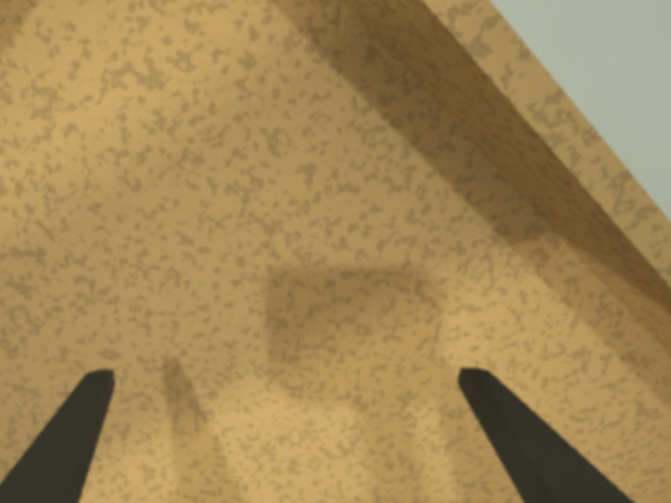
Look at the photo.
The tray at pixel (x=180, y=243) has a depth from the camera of 125 millimetres.
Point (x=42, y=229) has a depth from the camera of 116 millimetres.
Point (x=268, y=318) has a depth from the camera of 139 millimetres.
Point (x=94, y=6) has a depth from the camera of 101 millimetres.
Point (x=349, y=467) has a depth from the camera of 167 millimetres.
